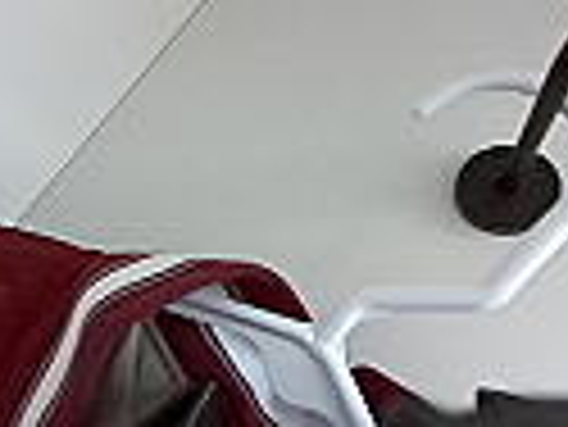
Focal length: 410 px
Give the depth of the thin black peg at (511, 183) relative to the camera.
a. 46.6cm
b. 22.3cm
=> b. 22.3cm
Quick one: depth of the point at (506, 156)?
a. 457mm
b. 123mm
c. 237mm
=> c. 237mm
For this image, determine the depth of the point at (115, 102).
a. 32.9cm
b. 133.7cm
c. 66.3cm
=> a. 32.9cm
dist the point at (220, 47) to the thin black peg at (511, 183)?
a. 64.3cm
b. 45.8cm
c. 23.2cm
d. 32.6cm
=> c. 23.2cm
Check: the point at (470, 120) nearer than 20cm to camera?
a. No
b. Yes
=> a. No
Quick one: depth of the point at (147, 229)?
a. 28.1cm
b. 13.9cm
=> a. 28.1cm
